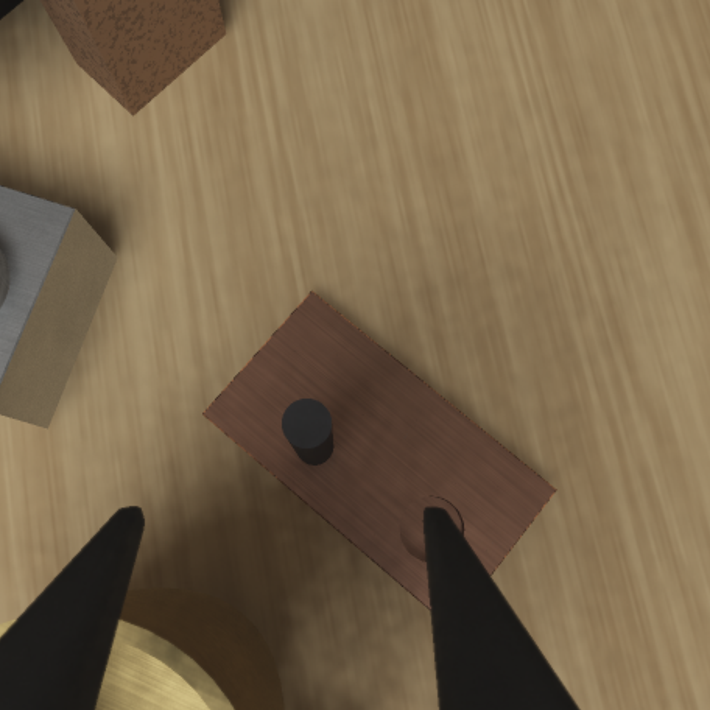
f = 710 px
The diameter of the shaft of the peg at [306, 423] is 1.3 cm.
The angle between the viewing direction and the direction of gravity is 13 deg.
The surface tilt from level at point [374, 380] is 0 deg.
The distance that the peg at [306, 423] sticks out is 6.1 cm.
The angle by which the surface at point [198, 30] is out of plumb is 0 deg.
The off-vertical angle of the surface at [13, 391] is 0 deg.
